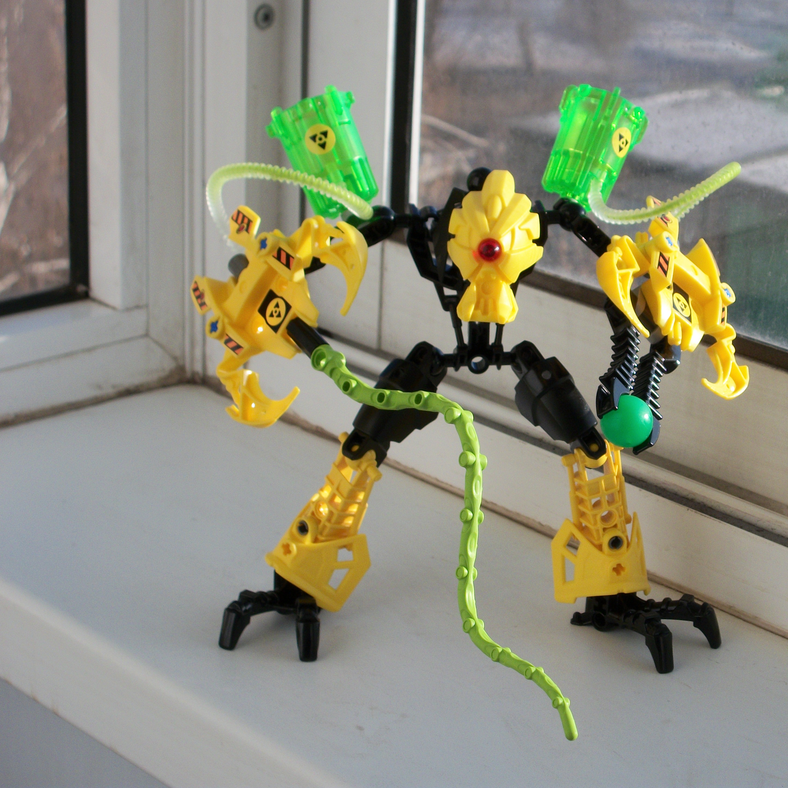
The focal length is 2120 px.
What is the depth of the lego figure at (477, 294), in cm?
70.5
